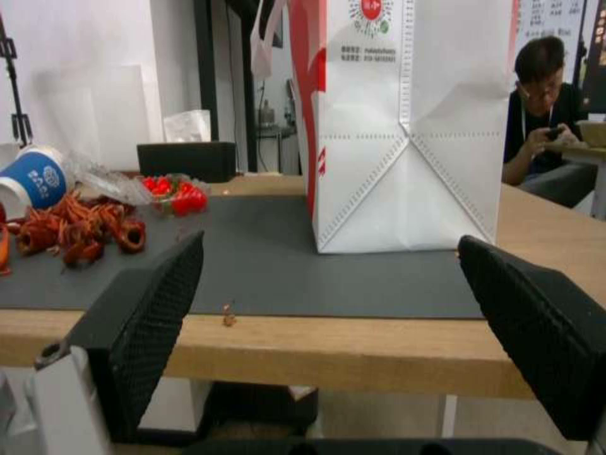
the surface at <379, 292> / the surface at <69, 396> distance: 23.1 cm
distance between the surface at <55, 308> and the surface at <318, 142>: 26.7 cm
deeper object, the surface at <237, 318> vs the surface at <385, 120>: The surface at <385, 120>
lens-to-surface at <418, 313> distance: 23.1 cm
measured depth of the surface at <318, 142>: 32.1 cm
